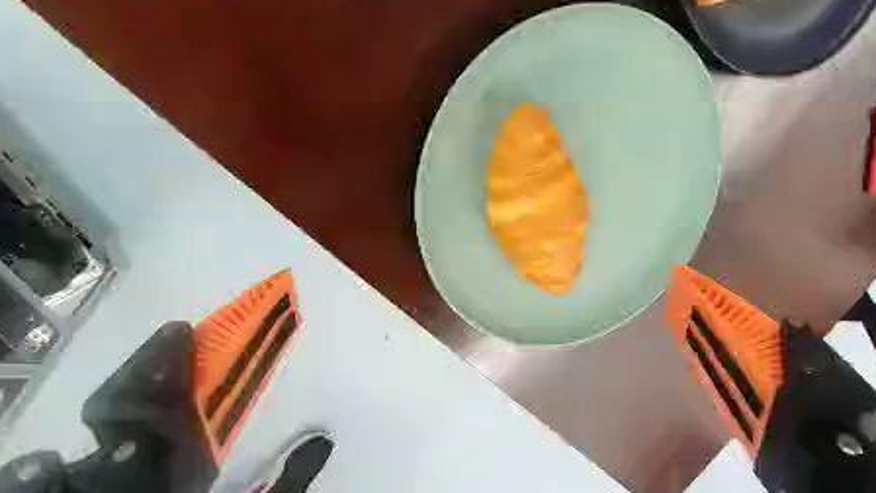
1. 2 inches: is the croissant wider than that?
yes
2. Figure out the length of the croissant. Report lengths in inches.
4.8 inches
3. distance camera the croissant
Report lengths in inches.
11.9 inches
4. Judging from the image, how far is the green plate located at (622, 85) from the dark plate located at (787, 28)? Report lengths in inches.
6.6 inches
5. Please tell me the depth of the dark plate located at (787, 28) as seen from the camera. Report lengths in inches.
15.2 inches
